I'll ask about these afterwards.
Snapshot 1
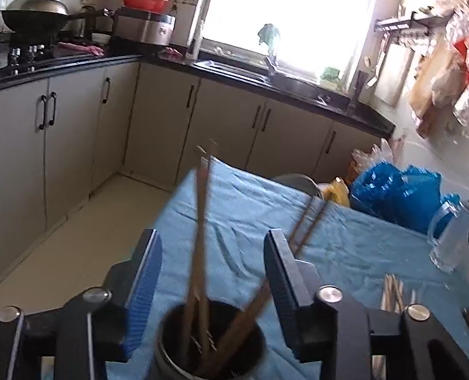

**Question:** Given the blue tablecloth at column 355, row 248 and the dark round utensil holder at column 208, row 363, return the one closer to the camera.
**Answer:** dark round utensil holder

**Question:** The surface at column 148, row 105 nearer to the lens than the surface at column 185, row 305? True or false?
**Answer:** false

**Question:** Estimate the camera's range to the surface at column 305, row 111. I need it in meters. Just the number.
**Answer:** 1.5

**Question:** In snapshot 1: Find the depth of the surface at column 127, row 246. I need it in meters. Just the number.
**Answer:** 1.3

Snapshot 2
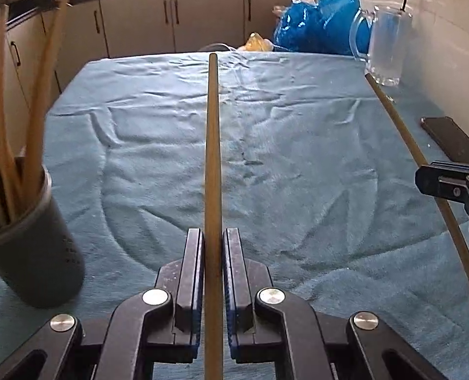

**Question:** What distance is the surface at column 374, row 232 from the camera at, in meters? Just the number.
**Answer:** 0.3

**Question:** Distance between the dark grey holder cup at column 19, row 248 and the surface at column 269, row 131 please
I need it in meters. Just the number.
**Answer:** 0.3

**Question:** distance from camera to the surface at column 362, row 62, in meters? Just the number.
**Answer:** 0.6

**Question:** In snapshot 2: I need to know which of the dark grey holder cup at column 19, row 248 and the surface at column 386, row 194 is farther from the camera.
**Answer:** surface at column 386, row 194

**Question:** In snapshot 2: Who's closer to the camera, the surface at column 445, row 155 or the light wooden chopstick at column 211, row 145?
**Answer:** light wooden chopstick at column 211, row 145

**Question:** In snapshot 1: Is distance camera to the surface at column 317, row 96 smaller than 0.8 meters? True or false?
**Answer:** false

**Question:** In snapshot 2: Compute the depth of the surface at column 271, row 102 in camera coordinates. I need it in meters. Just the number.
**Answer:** 0.5

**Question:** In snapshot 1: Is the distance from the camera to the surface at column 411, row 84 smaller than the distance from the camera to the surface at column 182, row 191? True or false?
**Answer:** false

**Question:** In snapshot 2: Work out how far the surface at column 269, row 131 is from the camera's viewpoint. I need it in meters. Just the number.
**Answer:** 0.4

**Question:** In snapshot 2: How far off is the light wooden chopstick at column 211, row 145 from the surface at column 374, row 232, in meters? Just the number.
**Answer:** 0.2

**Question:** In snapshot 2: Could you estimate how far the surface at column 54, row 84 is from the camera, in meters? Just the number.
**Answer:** 1.4

